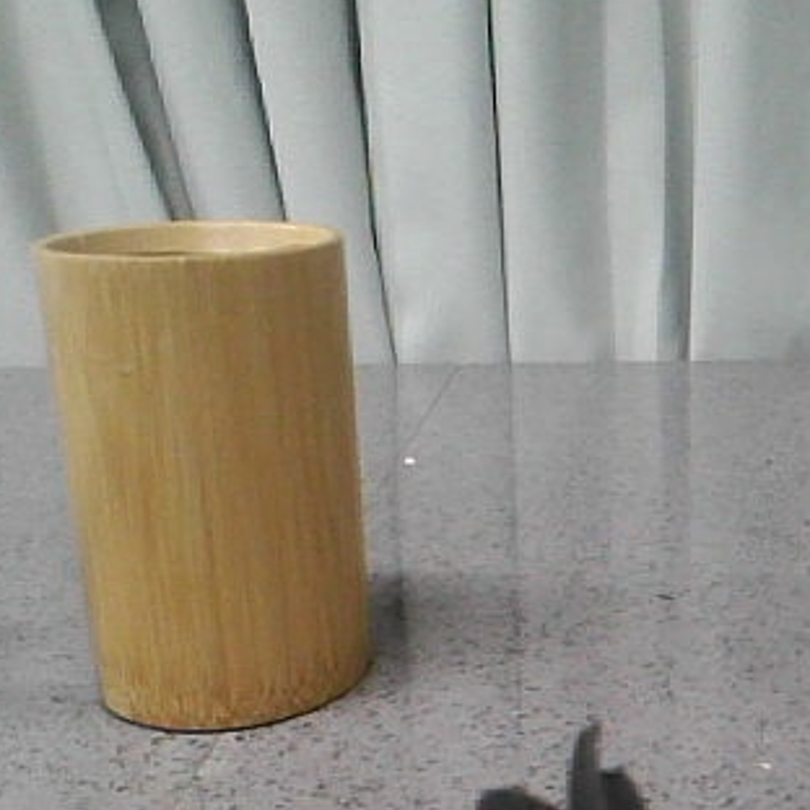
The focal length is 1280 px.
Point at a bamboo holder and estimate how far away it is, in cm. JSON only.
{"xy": [196, 333], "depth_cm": 31.7}
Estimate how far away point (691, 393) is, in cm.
69.2
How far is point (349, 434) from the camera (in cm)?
35.9
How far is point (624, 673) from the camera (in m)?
0.379
